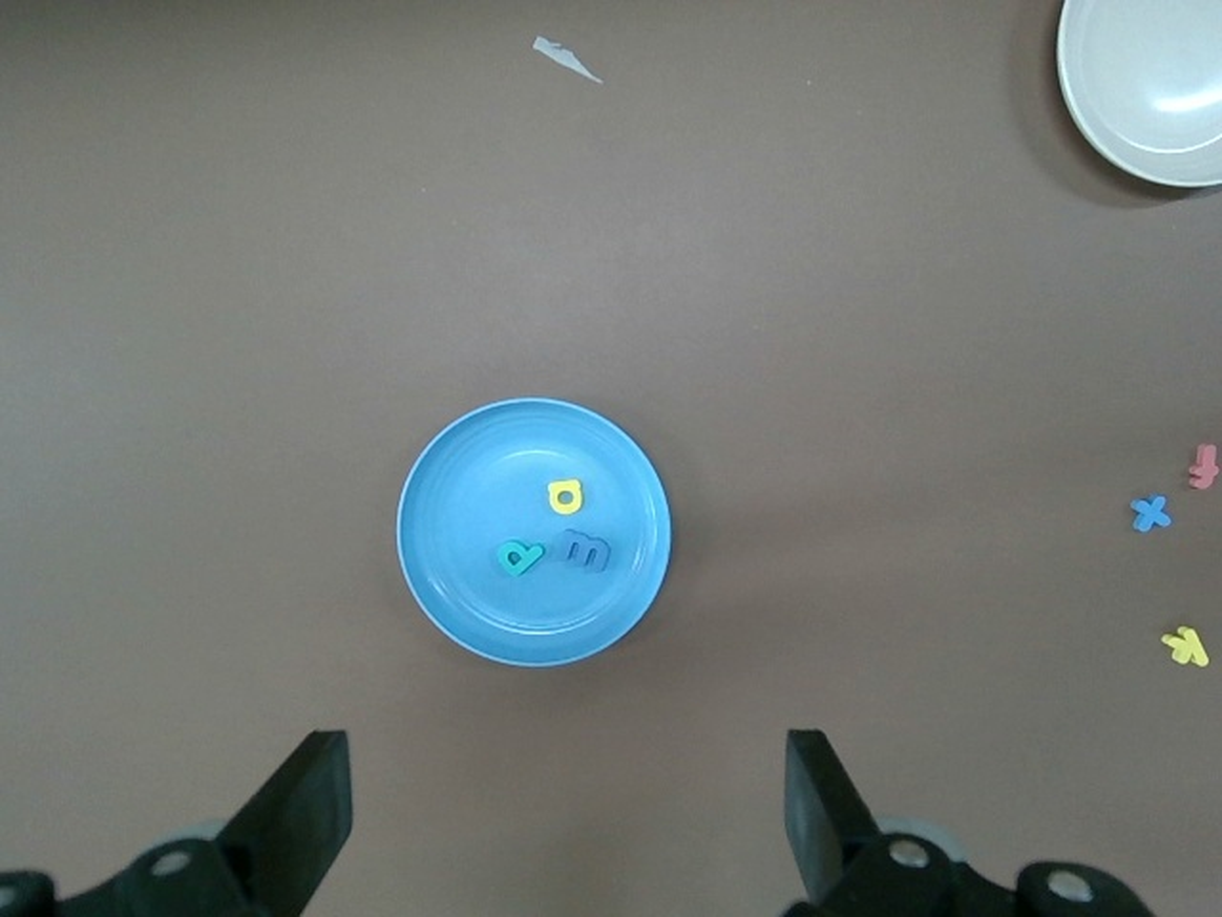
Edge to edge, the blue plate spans 0.196 meters.
